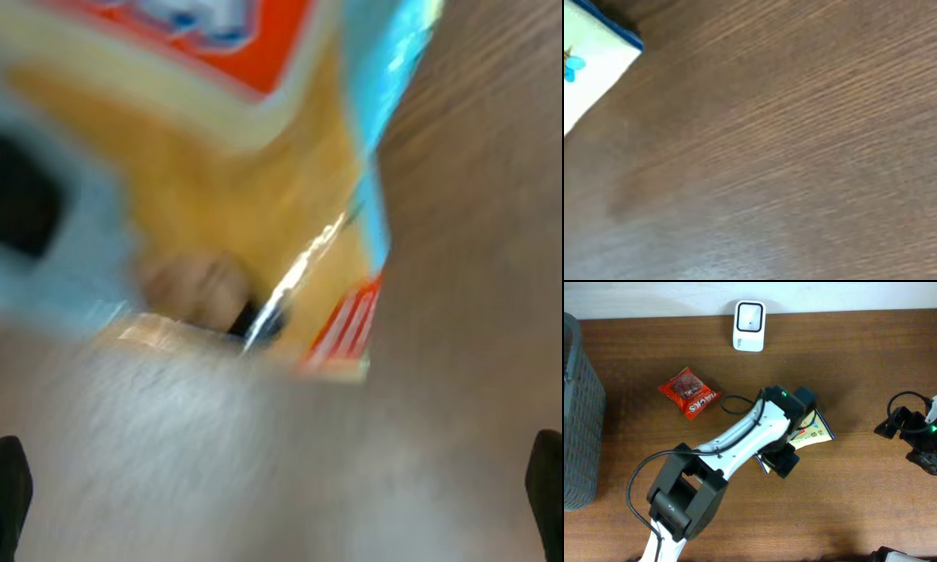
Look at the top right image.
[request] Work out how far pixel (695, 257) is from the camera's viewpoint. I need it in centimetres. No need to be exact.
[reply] 31 centimetres
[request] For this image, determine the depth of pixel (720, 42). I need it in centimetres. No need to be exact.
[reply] 26 centimetres
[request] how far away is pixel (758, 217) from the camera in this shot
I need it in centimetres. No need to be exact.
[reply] 28 centimetres
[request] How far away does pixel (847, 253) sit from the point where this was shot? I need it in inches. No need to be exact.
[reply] 11 inches
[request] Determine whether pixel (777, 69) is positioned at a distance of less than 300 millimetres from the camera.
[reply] yes
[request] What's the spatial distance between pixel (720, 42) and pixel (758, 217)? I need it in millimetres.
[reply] 98 millimetres
